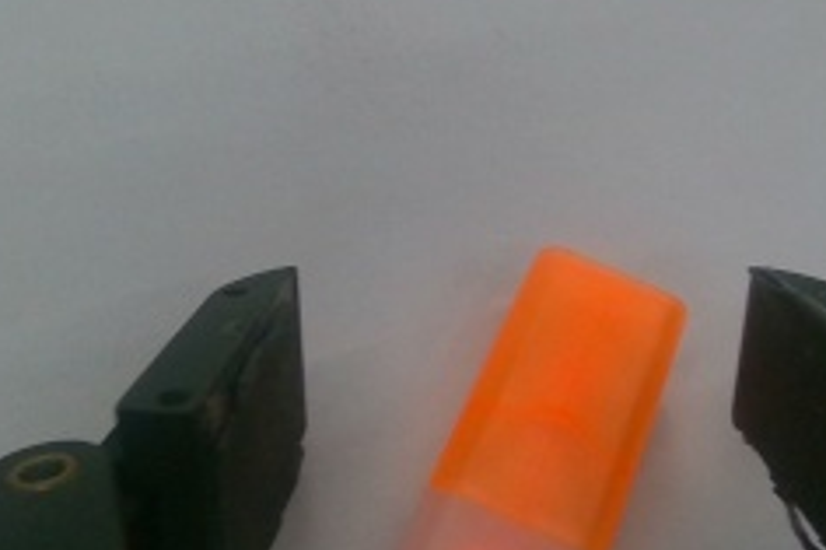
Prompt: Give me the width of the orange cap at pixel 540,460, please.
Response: 2.3 cm.

